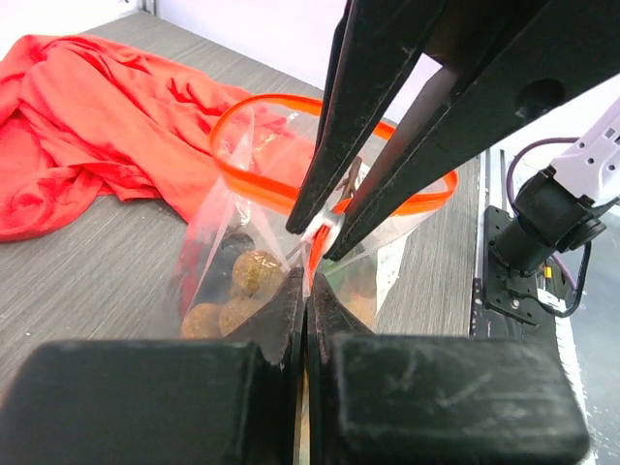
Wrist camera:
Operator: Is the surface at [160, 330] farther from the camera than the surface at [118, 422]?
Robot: yes
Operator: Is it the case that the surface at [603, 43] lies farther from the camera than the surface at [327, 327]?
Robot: no
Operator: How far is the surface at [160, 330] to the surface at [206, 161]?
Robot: 9 in
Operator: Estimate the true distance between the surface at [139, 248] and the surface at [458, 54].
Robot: 14 in
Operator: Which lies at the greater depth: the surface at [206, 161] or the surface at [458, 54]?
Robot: the surface at [206, 161]
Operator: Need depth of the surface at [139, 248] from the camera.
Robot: 15 in
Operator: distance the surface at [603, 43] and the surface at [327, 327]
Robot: 3 in
